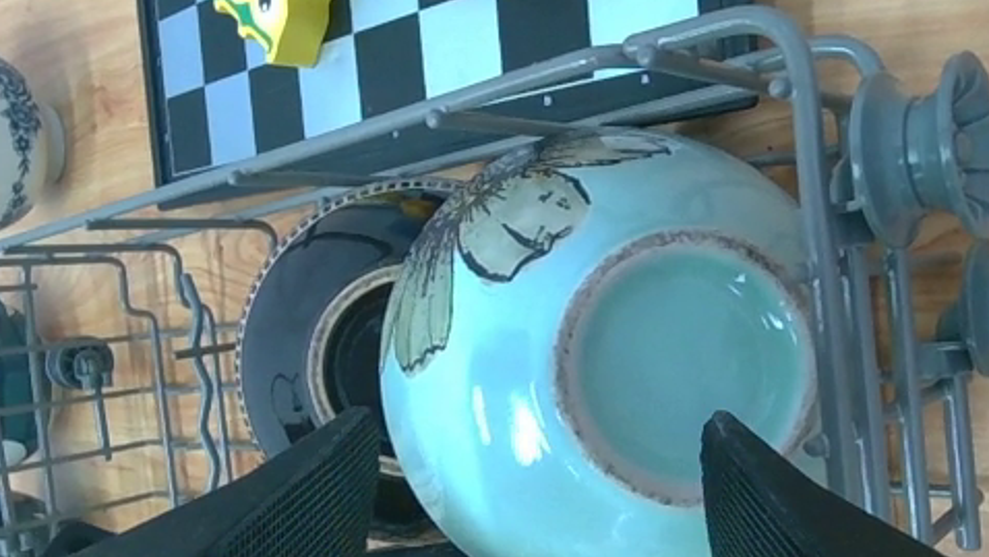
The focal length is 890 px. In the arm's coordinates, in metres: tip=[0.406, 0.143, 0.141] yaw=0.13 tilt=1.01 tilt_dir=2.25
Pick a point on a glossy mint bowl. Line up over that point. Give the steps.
Glossy mint bowl: pixel (596, 311)
Going straight down, the gripper lands at: (608, 413)
Gap right in the image ≈ -0.005 m
Gap up in the image ≈ 0.019 m
Image right, in the arm's axes = (cos(yaw), sin(yaw)) = (cos(0.13), sin(0.13)) = (0.992, 0.130)
Image up, in the arm's axes = (-sin(yaw), cos(yaw)) = (-0.130, 0.992)
Move = gap right × image right + gap up × image up = -0.005 × (0.992, 0.130) + 0.019 × (-0.130, 0.992) = (-0.007, 0.018) m
Target = tip + move = (0.406, 0.143) + (-0.007, 0.018) = (0.399, 0.161) m
Length of the move = √((-0.007)² + 0.018²) = 0.019 m
Lined up before moving (within 0.02 m)? 0.019 < 0.02, so yes
